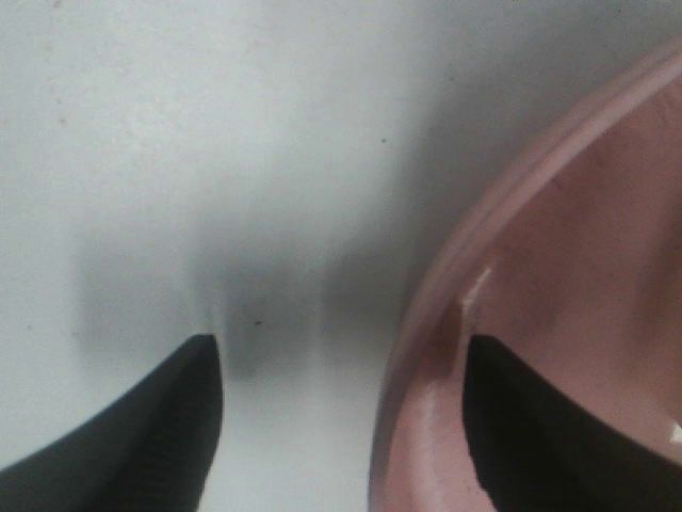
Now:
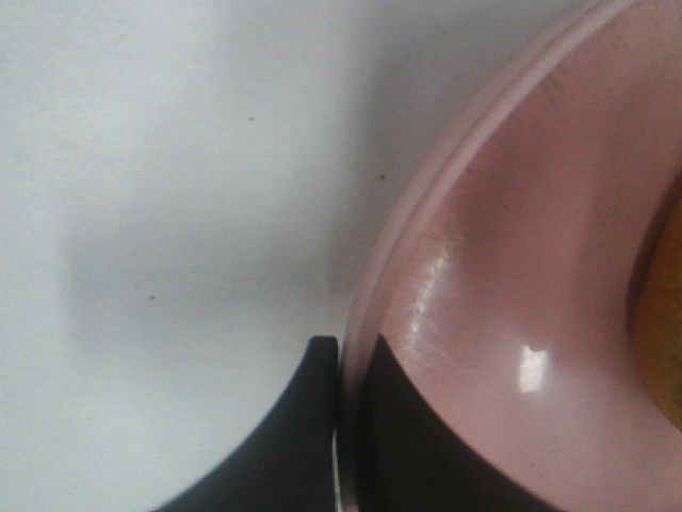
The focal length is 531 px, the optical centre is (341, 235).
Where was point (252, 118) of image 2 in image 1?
[385, 142]
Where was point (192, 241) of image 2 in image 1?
[307, 268]
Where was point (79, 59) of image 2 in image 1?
[214, 70]
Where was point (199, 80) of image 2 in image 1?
[336, 99]
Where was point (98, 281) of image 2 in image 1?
[208, 301]
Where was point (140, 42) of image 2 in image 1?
[278, 54]
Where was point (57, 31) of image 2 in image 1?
[193, 39]
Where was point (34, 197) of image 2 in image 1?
[153, 212]
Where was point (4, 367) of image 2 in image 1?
[106, 380]
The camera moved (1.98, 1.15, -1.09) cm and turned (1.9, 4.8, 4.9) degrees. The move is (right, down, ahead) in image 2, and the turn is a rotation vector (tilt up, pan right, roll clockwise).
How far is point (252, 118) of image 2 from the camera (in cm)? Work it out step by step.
Same point in image 1: (385, 142)
Lens distortion: small
Without the rotation = (385, 142) rotated by (-1.9, -4.8, -4.9) degrees = (333, 159)
Disparity in x = 333 - 252 = 81 px
Pixels from centre = 333 - 341 = -8 px
Depth = (focal length * move right - pixels from centre * move ahead) / disparity = (531 * 1.98 - (-8) * (-1.09)) / 81 = (1051.38 - 8.72) / 81 = 1042.66 / 81 = 12.9 cm
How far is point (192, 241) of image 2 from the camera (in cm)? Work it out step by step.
Same point in image 1: (307, 268)
Lens distortion: small
Without the rotation = (307, 268) rotated by (-1.9, -4.8, -4.9) degrees = (266, 291)
Disparity in x = 266 - 192 = 74 px
Pixels from centre = 266 - 341 = -75 px
Depth = (focal length * move right - pixels from centre * move ahead) / disparity = (531 * 1.98 - (-75) * (-1.09)) / 74 = (1051.38 - 81.75) / 74 = 969.63 / 74 = 13.1 cm
